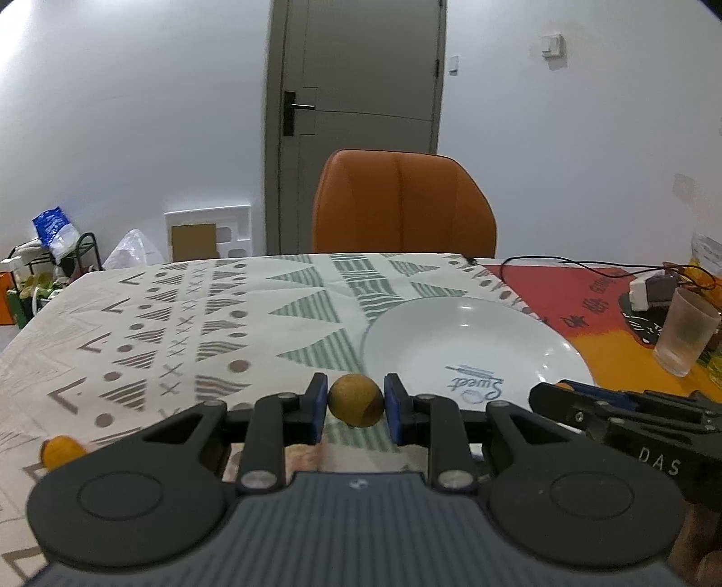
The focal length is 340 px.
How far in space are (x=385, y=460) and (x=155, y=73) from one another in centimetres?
182.9

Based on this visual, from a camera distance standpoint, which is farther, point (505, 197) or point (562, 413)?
point (505, 197)

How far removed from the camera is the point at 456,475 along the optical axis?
2.40 inches

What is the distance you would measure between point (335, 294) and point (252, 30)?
5.120 ft

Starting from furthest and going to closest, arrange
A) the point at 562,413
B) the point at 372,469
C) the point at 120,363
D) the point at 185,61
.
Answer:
the point at 185,61 → the point at 120,363 → the point at 372,469 → the point at 562,413

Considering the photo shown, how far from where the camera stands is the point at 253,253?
1.682m

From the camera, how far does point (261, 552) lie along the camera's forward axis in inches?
1.56

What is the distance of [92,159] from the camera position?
4.024 ft

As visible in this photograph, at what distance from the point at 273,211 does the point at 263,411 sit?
166.1 cm

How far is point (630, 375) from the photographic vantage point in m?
0.300

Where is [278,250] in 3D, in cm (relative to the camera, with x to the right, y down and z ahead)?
(-41.8, -26.8, 172.6)

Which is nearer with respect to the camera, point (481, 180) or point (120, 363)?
point (120, 363)

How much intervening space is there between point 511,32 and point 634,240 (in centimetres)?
91.9

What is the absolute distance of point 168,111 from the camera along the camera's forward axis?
125.2 cm

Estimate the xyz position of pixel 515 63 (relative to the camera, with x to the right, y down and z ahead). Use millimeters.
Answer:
(592, -897, 925)

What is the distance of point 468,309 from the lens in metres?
0.341

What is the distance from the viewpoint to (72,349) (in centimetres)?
27.0

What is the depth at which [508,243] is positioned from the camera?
1198 mm

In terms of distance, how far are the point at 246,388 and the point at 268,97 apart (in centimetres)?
154.1

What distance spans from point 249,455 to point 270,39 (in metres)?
1.754

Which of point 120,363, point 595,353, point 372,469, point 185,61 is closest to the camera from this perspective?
point 372,469

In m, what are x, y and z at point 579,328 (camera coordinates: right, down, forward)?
(0.306, 0.037, 0.391)

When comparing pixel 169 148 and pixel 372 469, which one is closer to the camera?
pixel 372 469
